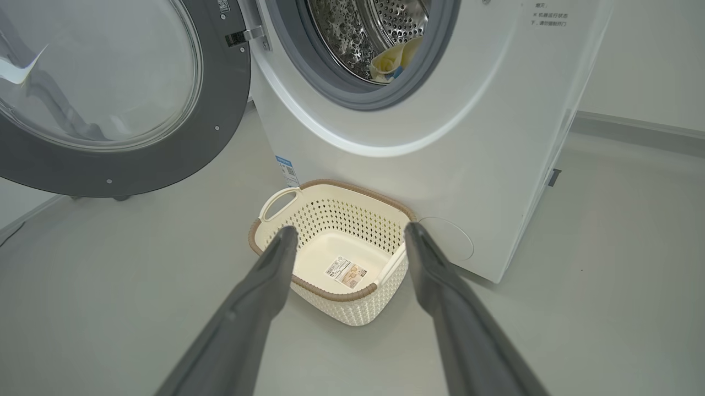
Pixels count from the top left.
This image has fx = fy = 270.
Seen from the camera, point (x=135, y=187) lies at a depth of 47.6 cm.
The washing machine door at (x=110, y=94) lies at roughly 37.6 cm from the camera.
The segment joining the washing machine door at (x=110, y=94) and the basket at (x=330, y=241) has a length of 47.3 cm.
